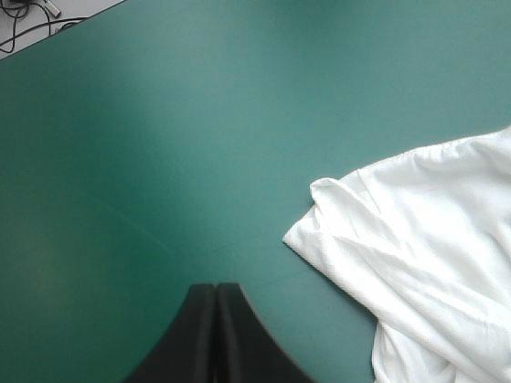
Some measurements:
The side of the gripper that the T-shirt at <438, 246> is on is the right.
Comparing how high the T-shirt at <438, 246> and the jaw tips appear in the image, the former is higher.
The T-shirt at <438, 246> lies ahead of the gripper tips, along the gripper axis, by 210 mm.
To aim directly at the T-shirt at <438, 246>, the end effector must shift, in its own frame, down.
